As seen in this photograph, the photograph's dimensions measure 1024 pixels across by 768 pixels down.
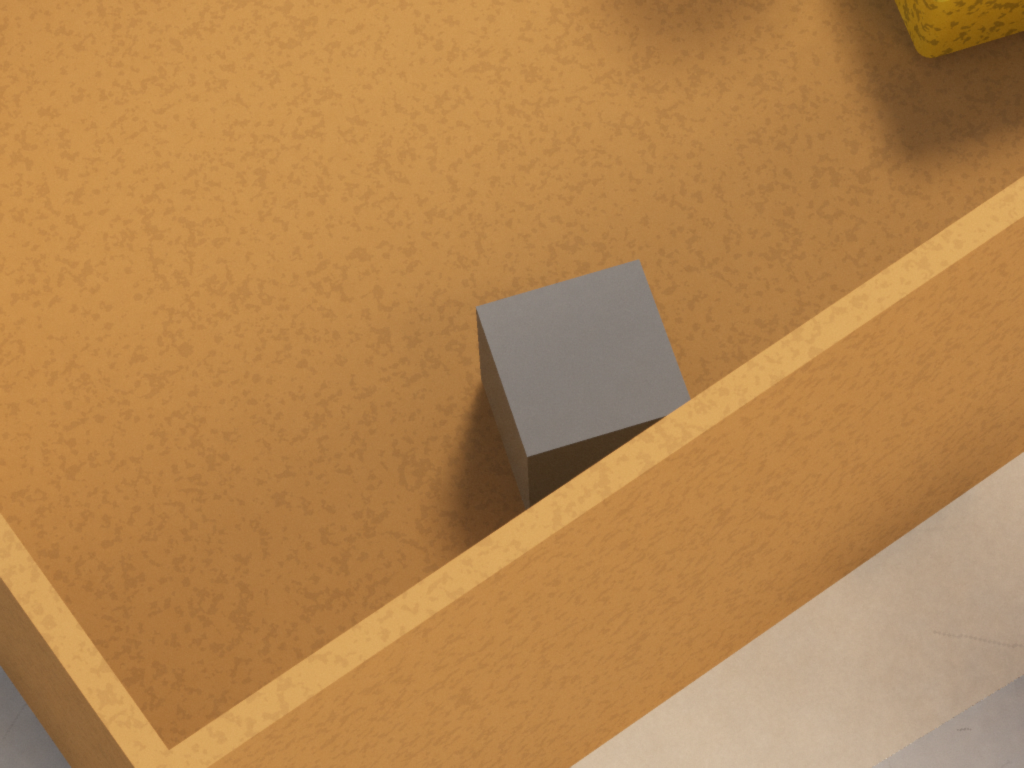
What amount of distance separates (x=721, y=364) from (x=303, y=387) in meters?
0.08

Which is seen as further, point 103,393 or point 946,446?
point 103,393

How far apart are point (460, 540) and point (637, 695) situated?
0.166 feet

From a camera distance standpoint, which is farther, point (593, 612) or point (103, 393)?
point (103, 393)

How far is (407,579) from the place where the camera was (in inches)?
26.06

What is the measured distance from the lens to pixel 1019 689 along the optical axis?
654mm

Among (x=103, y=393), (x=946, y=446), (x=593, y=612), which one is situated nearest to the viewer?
(x=593, y=612)

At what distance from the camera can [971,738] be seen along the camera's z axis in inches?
25.58

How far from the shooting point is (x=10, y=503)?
670 millimetres

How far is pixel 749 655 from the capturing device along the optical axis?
2.156 ft

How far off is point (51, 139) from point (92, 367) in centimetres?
5.3

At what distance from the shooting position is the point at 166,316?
2.253ft

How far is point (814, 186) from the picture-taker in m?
0.69

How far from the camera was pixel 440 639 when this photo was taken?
545 millimetres

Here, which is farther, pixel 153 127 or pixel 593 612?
pixel 153 127

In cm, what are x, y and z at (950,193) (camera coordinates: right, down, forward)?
(8.8, -3.8, 69.4)

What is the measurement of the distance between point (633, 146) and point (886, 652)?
0.388ft

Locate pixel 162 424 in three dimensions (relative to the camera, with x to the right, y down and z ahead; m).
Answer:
(-0.069, 0.008, 0.677)

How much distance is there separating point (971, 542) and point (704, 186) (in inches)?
3.61

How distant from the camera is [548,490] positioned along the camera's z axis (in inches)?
25.76

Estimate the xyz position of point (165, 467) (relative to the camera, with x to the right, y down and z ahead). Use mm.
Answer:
(-68, 16, 673)

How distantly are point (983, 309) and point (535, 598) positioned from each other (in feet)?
0.31

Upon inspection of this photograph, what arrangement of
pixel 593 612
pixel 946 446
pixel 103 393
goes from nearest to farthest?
pixel 593 612, pixel 946 446, pixel 103 393
